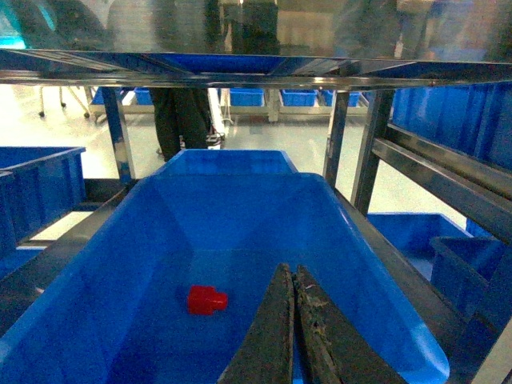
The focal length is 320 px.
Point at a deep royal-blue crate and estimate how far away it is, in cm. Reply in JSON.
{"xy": [190, 162], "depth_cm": 101.0}
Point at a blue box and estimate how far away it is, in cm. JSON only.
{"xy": [46, 187], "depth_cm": 84.1}
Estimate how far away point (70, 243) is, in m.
0.633
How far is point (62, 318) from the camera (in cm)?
29.5
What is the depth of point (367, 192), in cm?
102.7
